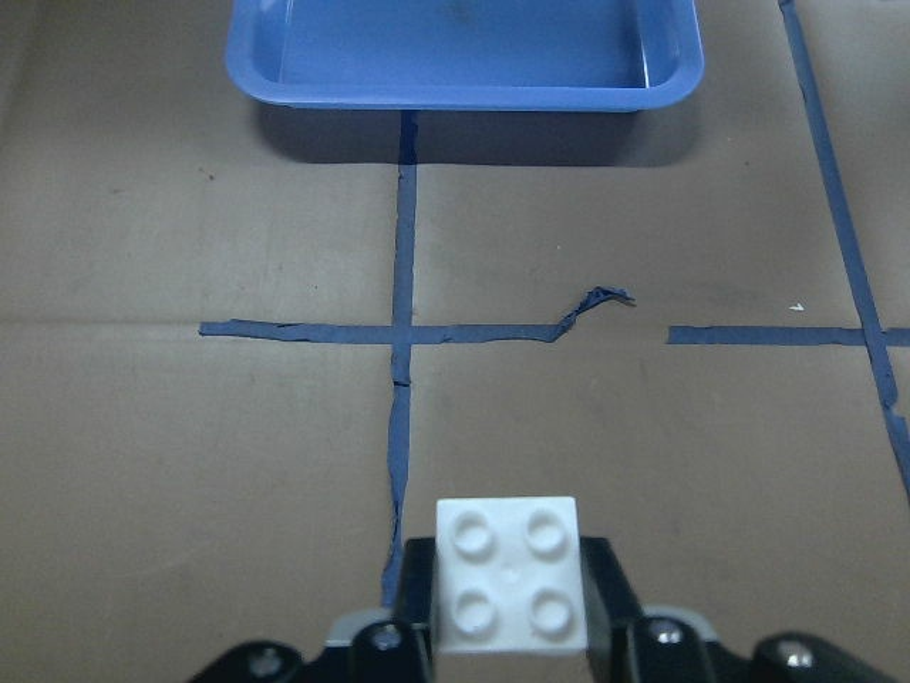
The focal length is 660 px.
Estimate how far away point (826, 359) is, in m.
0.330
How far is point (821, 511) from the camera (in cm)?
30.2
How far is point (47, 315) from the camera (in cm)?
34.0
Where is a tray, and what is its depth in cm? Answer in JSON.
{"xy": [491, 56], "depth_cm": 40.5}
